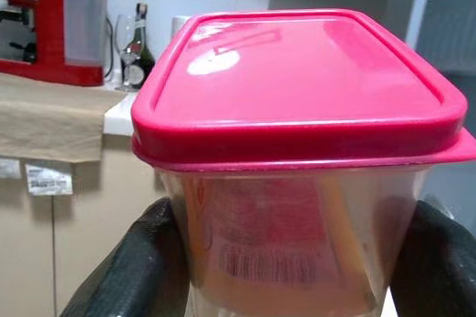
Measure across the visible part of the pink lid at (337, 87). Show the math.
Physical size ≈ 6.3 cm
Edge pixels: (139, 94), (451, 84)
Size in pixels = √((451 − 139)² + (94 − 84)²) = 312 px
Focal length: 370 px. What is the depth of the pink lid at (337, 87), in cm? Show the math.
Distance from the camera = focal length × physical size / size in pixels = 370 × 6.3 / 312 = 7.5 cm
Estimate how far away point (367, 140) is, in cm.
6.2
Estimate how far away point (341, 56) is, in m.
0.094
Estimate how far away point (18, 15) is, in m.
0.915
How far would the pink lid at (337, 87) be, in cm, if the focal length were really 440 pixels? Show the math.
Distance from the camera = focal length × physical size / size in pixels = 440 × 6.3 / 312 = 8.9 cm
